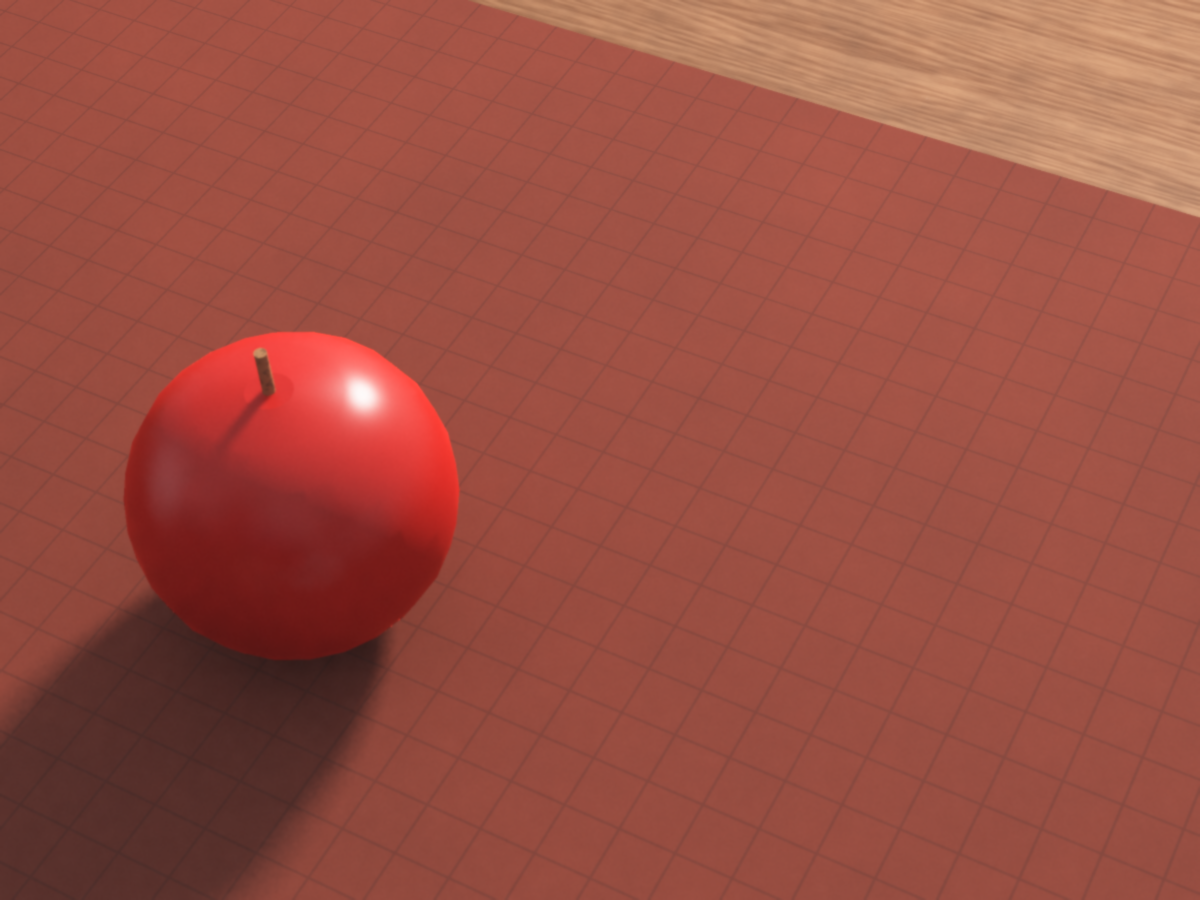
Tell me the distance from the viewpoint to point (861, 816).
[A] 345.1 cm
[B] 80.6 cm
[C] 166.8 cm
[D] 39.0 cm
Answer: D
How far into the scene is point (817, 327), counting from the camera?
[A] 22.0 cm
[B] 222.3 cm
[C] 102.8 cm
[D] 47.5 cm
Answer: D
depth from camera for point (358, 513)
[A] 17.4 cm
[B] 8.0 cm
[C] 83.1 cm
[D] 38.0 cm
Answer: D
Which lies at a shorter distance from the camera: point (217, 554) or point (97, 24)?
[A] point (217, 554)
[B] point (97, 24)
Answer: A
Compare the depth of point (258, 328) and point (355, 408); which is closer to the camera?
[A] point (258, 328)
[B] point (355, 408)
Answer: B
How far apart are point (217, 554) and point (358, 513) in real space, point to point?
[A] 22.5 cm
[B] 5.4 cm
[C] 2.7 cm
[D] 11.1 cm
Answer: C
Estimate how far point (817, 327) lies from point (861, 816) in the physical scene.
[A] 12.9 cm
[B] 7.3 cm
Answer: A
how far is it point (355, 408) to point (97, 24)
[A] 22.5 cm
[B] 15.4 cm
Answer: A
